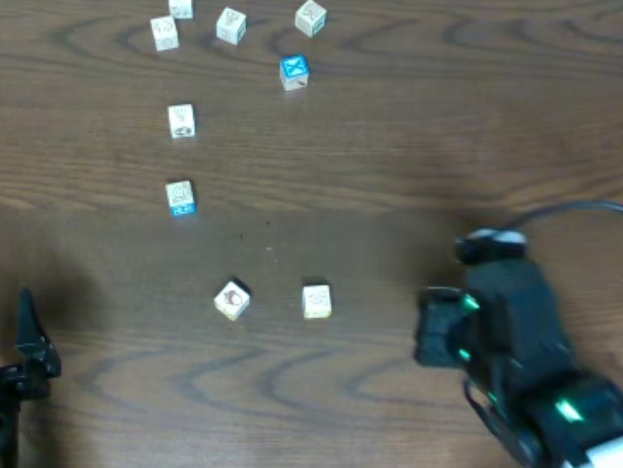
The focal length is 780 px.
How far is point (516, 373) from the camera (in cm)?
58.6
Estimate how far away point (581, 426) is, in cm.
54.1
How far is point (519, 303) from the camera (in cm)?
56.8
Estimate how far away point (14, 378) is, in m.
0.682
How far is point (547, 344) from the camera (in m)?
0.584
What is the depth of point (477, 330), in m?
0.616
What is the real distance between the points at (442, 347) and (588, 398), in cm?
17.4
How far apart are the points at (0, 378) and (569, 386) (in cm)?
46.4
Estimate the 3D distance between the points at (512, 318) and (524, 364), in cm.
4.1
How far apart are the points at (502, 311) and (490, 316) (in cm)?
1.3
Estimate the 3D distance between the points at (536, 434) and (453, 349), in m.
0.151
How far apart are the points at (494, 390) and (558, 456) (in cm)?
9.5
